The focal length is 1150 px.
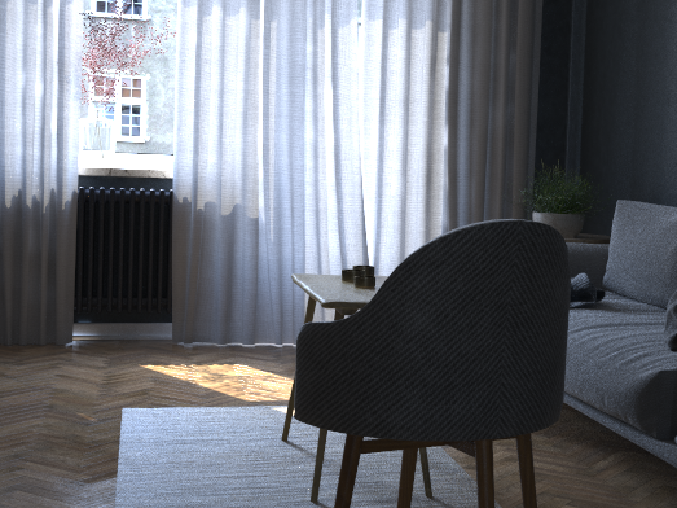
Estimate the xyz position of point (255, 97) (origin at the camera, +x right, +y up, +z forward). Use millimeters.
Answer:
(-396, 753, 5584)

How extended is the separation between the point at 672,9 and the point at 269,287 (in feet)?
7.59

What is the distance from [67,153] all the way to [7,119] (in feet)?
0.99

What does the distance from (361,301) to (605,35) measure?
309cm

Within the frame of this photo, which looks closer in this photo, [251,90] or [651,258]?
[651,258]

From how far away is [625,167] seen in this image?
210 inches

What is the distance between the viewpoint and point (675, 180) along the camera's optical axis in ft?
15.8

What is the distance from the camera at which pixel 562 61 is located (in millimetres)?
6054

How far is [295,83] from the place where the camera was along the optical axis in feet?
18.4

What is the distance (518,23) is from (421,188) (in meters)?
0.98

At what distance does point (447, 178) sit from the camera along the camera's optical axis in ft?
19.1

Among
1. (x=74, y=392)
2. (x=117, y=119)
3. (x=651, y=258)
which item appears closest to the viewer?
(x=651, y=258)

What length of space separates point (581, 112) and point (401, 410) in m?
3.89

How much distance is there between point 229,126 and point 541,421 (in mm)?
3429

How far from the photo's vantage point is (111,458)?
3550 millimetres

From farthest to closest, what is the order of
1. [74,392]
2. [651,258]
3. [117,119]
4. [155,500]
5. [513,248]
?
[117,119] > [74,392] > [651,258] > [155,500] > [513,248]

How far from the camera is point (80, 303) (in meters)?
5.61

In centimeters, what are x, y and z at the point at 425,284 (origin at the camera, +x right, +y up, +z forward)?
(17, -6, 229)

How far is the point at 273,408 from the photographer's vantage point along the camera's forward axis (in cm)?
425

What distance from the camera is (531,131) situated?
5882 mm

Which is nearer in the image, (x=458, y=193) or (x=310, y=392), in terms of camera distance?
(x=310, y=392)

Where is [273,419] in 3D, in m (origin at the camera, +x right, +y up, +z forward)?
(-0.22, -0.58, 4.09)
